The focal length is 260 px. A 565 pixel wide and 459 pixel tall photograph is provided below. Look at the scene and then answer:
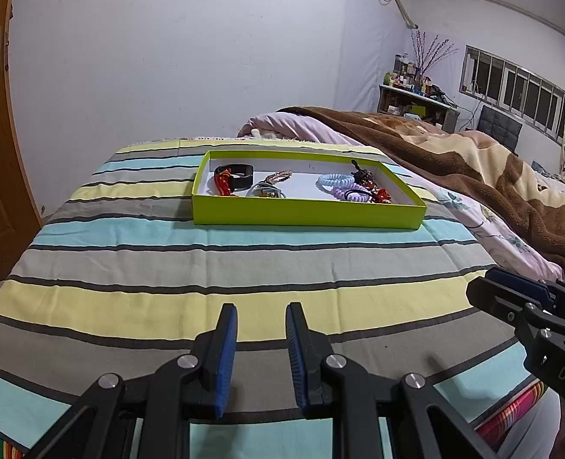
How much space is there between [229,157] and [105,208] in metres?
0.19

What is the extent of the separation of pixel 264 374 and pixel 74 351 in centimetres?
13.4

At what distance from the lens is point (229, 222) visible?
10.58 inches

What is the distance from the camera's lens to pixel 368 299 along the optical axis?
0.21 m

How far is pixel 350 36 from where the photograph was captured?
1.62 m

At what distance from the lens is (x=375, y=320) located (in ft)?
0.62

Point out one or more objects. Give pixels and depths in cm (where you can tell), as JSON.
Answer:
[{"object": "green tray", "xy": [307, 213], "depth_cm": 27.3}, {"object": "striped sheet", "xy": [161, 308], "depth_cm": 17.4}, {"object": "black band", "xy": [240, 171]}]

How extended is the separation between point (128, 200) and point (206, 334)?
0.882ft

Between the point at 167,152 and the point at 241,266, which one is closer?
the point at 241,266

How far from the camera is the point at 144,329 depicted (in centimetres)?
15.6

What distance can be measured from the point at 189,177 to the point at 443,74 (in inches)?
109.43

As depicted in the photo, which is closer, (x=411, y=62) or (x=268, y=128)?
(x=268, y=128)

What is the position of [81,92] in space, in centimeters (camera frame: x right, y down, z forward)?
(-88.1, -64.1, 81.0)

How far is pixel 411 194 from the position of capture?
1.083ft

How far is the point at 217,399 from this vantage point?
64mm

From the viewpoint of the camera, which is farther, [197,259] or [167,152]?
[167,152]

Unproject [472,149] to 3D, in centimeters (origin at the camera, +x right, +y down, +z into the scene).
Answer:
(65.8, -28.1, 70.1)

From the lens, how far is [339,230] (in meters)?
0.28
